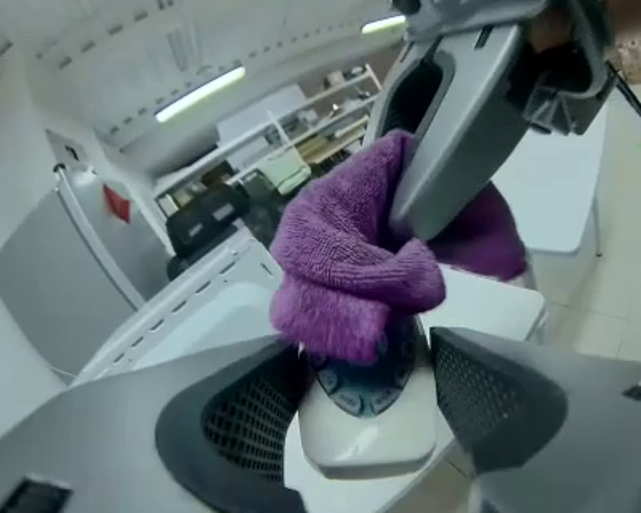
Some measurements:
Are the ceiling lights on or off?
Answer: They are on.
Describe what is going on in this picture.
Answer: One gripper holds a purple cloth against a white handheld device with a dark button area, which sits between the jaws of another gripper. Behind them are white tables, a grey fridge-like appliance and cluttered shelves. Long ceiling lights brighten the room.
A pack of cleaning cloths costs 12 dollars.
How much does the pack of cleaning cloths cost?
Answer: The pack of cleaning cloths costs 12 dollars.
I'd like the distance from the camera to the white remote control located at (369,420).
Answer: Roughly 0.08 metres.
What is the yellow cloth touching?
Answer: The cloth is purple, not yellow, and it is touching a white device with dark buttons.
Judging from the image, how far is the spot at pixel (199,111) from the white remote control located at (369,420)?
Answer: Roughly 4.30 metres.
